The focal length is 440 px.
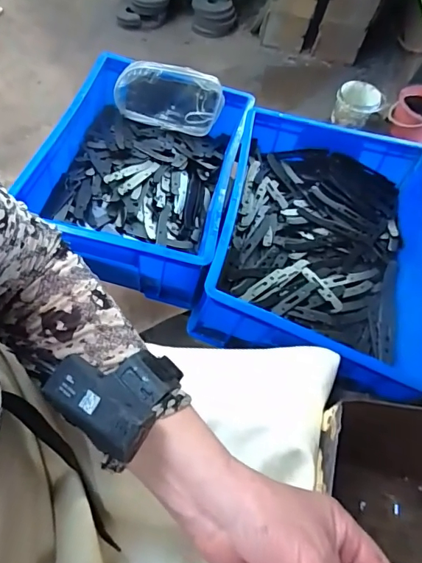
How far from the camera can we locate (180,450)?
11.75 inches

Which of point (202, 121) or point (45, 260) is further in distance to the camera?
point (202, 121)

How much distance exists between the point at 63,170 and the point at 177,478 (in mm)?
567

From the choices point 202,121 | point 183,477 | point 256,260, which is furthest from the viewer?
point 202,121

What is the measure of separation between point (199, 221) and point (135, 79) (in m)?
0.287

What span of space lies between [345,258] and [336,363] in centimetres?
25.6

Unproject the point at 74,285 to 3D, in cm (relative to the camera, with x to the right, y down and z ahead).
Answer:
(-10.2, 0.2, 31.8)

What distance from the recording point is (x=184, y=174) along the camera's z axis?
75.8cm

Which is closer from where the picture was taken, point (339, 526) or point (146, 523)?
point (339, 526)

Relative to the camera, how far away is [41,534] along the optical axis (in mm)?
382

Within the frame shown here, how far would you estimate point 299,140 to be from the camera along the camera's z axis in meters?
0.793

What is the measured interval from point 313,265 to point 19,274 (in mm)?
525

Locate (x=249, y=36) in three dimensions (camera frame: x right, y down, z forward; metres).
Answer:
(0.195, -1.245, 2.106)

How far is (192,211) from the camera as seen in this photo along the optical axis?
733 mm

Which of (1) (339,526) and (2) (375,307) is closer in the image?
(1) (339,526)

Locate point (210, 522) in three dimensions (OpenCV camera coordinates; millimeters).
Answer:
(-4, 139, 291)

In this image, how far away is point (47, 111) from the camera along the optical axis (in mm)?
1691

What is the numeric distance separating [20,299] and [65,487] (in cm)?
17.5

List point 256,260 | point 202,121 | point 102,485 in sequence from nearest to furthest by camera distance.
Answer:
point 102,485 → point 256,260 → point 202,121

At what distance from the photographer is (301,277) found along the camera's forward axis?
0.708 metres

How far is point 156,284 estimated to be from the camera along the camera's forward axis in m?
0.641

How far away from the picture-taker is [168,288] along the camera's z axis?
25.33 inches

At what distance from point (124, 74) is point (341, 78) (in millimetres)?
1573
